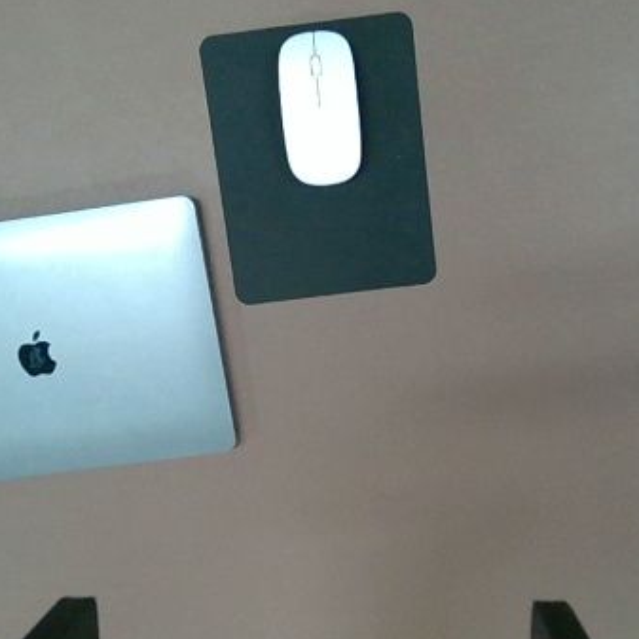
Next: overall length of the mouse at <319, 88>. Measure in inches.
Roughly 4.5in at its longest.
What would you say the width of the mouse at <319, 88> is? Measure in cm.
Something like 5.7cm.
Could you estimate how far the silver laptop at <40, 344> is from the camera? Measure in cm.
That's 60.1cm.
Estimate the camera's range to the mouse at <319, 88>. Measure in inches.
Estimated at 21.6in.
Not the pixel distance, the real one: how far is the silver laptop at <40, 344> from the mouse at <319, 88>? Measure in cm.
Approximately 30.4cm.
